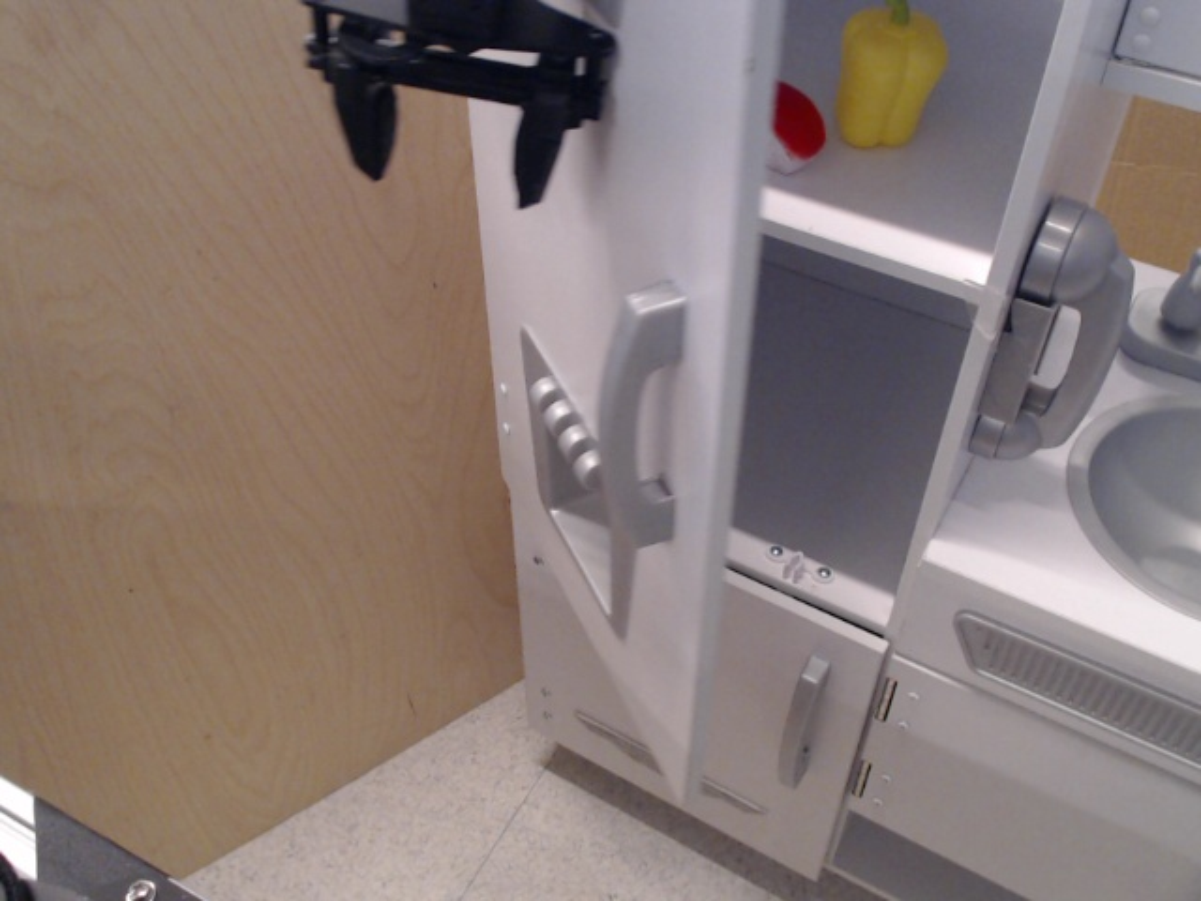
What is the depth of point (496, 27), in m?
0.36
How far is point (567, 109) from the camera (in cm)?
38.7
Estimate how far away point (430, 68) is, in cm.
38.3
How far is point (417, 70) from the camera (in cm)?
38.5
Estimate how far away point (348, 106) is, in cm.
38.9
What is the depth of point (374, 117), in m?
0.39
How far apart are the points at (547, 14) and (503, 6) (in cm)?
1.5
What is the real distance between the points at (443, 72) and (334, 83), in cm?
3.7
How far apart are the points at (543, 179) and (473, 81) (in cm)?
4.1
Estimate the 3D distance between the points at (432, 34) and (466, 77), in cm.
2.3
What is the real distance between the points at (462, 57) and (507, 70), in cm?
1.6
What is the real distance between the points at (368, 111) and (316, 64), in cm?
2.4
